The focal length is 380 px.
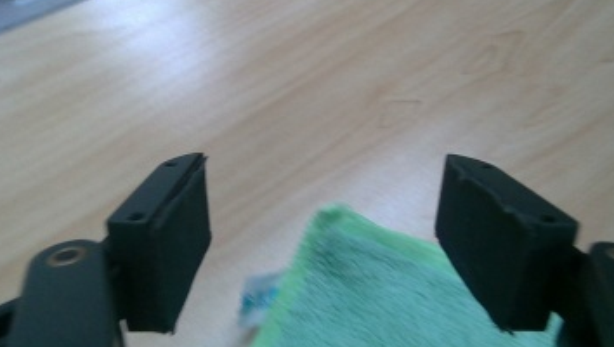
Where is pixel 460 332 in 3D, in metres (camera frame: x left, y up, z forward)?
(-0.063, -0.065, 0.153)

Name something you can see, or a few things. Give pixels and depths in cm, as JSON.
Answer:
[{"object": "small white label", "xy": [257, 295], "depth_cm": 16.0}]

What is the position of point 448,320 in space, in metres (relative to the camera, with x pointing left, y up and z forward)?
(-0.059, -0.061, 0.155)

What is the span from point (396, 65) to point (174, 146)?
0.461 ft

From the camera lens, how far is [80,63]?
0.234m

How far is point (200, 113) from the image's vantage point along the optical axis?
8.40 inches

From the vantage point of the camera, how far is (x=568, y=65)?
0.777 feet

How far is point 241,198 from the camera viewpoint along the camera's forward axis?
185mm

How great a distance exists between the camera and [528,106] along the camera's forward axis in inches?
8.59

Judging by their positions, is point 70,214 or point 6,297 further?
point 70,214

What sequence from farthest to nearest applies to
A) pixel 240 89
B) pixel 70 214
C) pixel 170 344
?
1. pixel 240 89
2. pixel 70 214
3. pixel 170 344

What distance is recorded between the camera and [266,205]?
0.183m

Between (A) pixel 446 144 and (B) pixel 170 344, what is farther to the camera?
(A) pixel 446 144

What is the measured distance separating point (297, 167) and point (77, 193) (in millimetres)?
112

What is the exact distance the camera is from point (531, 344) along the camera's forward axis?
5.92 inches

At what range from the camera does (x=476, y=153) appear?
0.200 metres

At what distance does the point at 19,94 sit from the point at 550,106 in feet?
1.018

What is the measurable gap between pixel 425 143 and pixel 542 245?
13.5 centimetres
